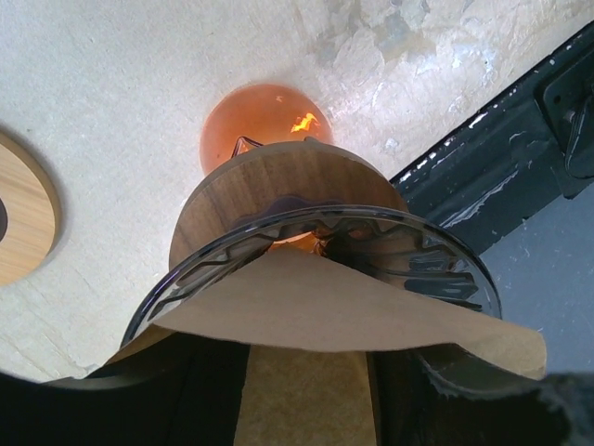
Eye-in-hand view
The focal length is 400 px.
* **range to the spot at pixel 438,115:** 11.4 inches
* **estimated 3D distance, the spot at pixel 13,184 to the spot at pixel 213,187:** 7.3 inches
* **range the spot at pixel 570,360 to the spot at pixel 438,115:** 14.3 inches
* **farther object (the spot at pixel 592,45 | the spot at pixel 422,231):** the spot at pixel 592,45
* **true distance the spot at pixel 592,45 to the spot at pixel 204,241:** 12.3 inches
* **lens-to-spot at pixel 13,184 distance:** 10.2 inches
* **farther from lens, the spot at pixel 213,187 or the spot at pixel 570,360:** the spot at pixel 570,360
